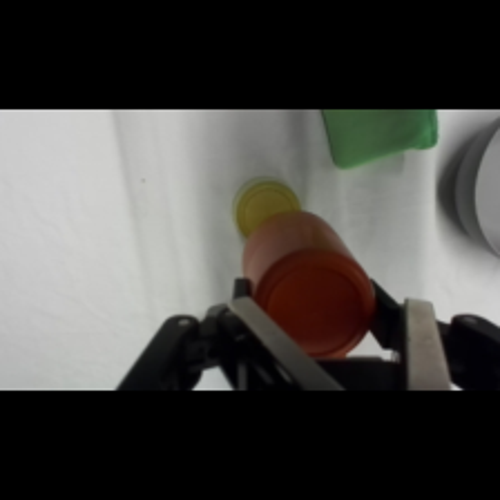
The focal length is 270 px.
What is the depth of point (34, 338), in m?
0.349
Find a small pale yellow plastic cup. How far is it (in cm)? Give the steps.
Location: (266, 204)
Opposite edges: (235, 216), (288, 189)
Size in the image = sqrt((288 - 235)**2 + (216 - 189)**2) = 59 px
Real size ~ 5.1 cm
Depth = focal length * real size / size in the image = 270 * 5.1 / 59 = 23.3 cm
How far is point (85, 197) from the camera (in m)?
0.316
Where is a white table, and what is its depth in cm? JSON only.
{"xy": [101, 246], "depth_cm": 32.6}
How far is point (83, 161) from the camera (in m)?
0.309
